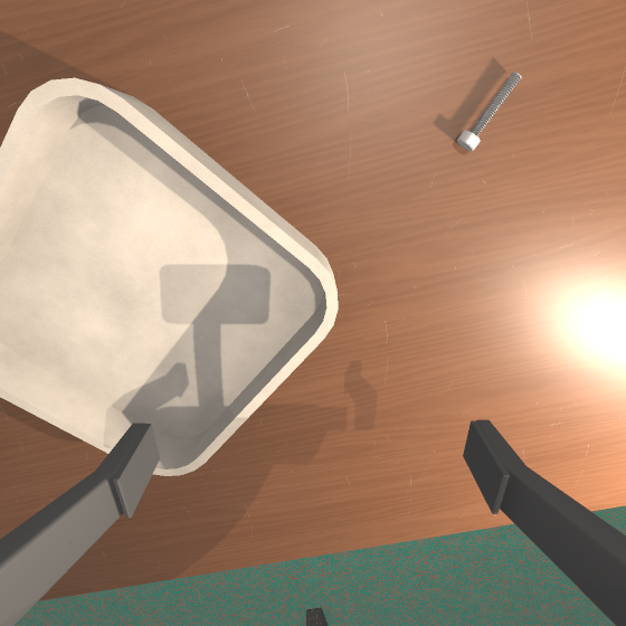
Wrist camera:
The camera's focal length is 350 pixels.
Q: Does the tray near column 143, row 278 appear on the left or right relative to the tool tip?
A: left
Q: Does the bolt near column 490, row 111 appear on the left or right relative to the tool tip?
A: right
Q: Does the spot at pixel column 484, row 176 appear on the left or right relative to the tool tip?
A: right
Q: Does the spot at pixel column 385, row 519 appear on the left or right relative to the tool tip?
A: right
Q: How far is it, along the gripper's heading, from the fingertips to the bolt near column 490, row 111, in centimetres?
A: 13.0 centimetres
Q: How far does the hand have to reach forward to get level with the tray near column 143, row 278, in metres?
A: 0.132 metres
